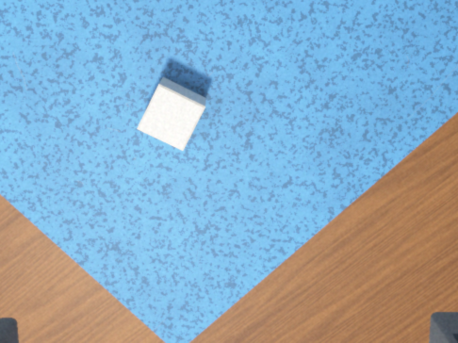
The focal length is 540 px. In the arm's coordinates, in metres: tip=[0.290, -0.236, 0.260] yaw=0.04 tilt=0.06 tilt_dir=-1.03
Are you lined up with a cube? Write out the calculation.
Cube: pixel (172, 113)
Where the gripper would land: (214, 105)
Offset right in the image: about -0.030 m
Offset up in the image: about 0.001 m
Image right, in the arm's axes = (cos(yaw), sin(yaw)) = (cos(0.04), sin(0.04)) = (0.999, 0.040)
Image up, in the arm's axes = (-sin(yaw), cos(yaw)) = (-0.040, 0.999)
Move = offset right * image right + offset up * image up = -0.030 * (0.999, 0.040) + 0.001 * (-0.040, 0.999) = (-0.030, 0.000) m
Goal = tip + move = (0.290, -0.236) + (-0.030, 0.000) = (0.260, -0.236) m
Distance to move = sqrt((-0.030)^2 + 0.000^2) = 0.030 m
Lined up (within 0.02 m)? 0.030 >= 0.02, so no
